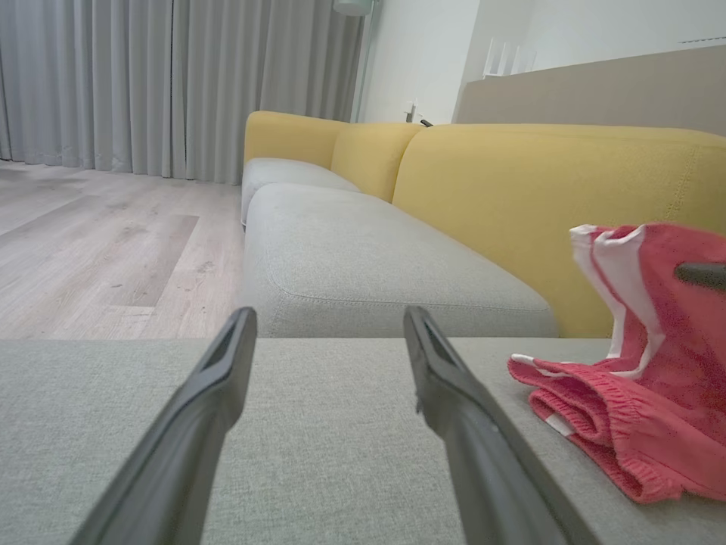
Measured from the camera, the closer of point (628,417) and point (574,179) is point (628,417).
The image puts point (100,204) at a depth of 2.0m.
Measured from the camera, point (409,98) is 2.3m away.
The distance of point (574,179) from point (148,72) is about 3.4m.
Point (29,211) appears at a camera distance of 1.7m.
